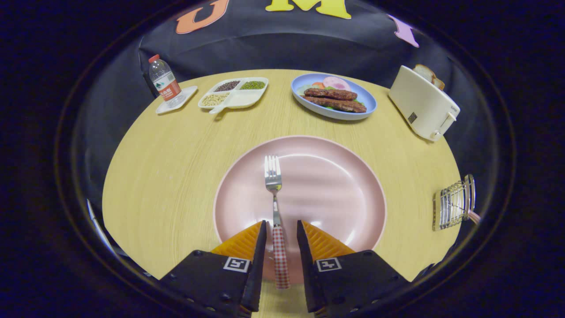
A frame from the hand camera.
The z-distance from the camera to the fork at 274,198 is 0.16 m.
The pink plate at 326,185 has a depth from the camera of 0.18 m.
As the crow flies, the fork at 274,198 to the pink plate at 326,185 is 0.07 m.
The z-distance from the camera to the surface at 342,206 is 0.16 m.
